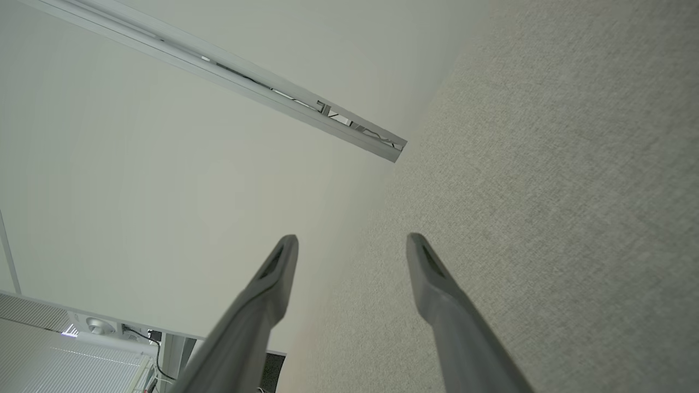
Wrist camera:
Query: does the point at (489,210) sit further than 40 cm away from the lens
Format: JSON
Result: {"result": false}
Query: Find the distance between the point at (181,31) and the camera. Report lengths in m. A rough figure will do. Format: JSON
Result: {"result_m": 0.56}
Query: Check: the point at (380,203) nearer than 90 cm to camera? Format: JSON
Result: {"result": true}
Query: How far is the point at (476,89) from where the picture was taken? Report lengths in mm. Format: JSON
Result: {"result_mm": 275}
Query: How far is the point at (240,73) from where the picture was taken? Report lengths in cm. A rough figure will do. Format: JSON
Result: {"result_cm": 62}
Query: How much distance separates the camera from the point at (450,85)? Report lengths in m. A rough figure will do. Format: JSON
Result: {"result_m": 0.35}
